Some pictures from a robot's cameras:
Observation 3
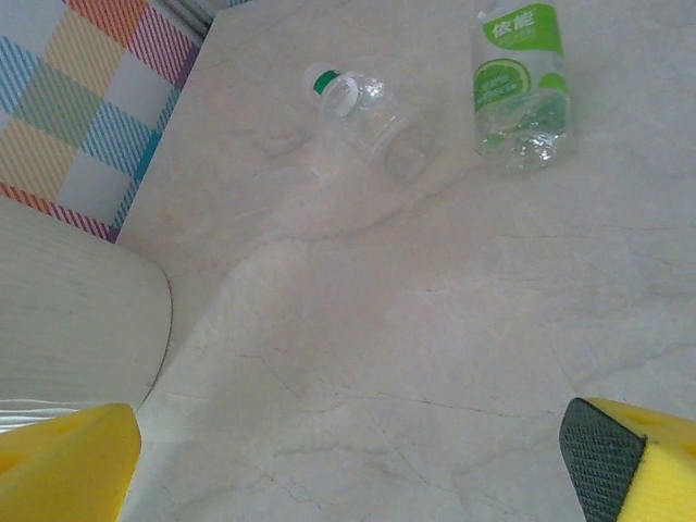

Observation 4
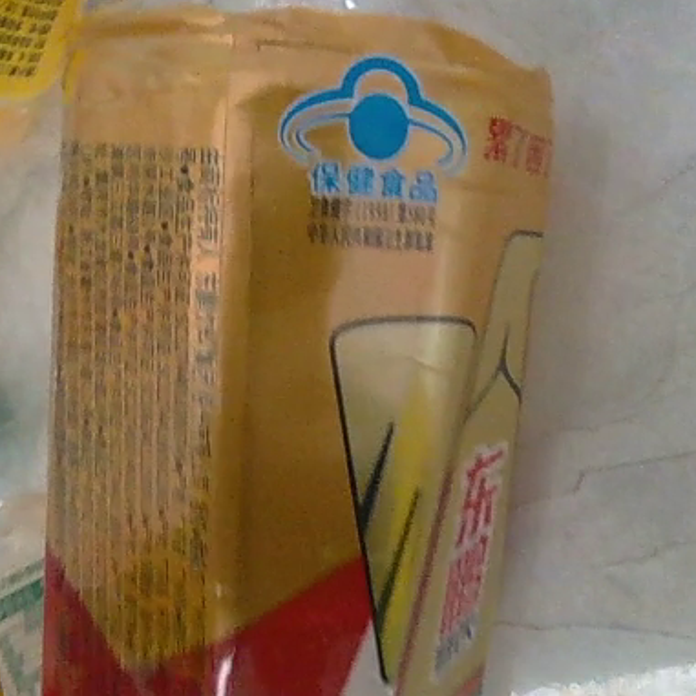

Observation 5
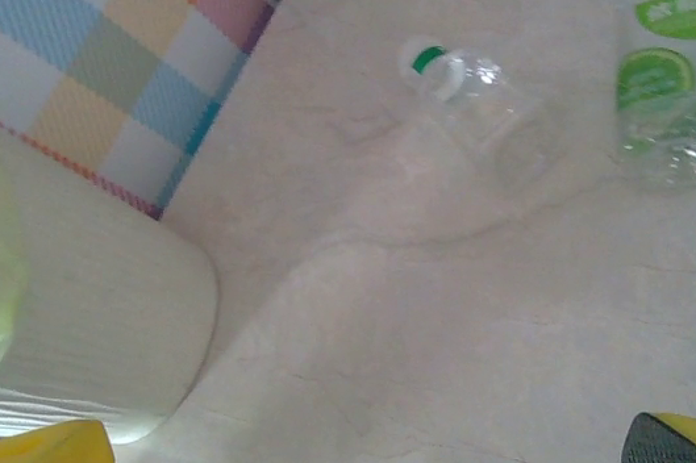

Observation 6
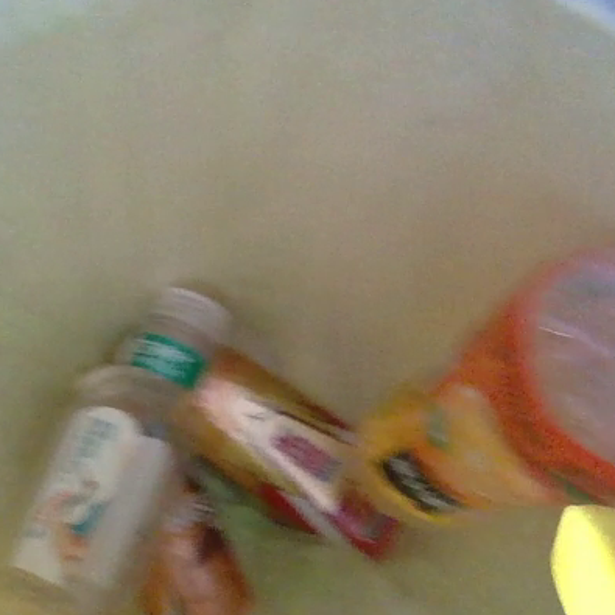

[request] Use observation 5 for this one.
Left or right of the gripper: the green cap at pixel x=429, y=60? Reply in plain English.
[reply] To reach the green cap at pixel x=429, y=60, the hand has to go right.
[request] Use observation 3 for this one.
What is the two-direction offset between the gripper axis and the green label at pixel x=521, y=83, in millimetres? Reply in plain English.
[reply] Lining up the fingers on the green label at pixel x=521, y=83 means moving them 110 millimetres right and 56 millimetres up.
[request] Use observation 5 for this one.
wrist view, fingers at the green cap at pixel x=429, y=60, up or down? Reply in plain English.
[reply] In the wrist camera frame, the gripper points at the green cap at pixel x=429, y=60 by going up.
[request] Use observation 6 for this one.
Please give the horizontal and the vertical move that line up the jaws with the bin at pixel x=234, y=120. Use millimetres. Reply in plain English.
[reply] To point right at the bin at pixel x=234, y=120, I need to shift 7 millimetres left and 42 millimetres up.
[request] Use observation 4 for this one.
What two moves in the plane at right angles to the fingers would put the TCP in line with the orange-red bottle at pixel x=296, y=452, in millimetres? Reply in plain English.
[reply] Lining up the fingers on the orange-red bottle at pixel x=296, y=452 means moving them 6 millimetres left and 33 millimetres up.
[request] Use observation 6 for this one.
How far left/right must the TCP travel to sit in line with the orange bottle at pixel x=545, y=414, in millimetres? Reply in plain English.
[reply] With respect to the gripper tips, the lateral displacement of the orange bottle at pixel x=545, y=414 is 66 millimetres right.
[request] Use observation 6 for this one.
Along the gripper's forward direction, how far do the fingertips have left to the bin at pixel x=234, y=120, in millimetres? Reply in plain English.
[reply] For the fingertips to be even with the bin at pixel x=234, y=120, the arm must advance 128 millimetres.
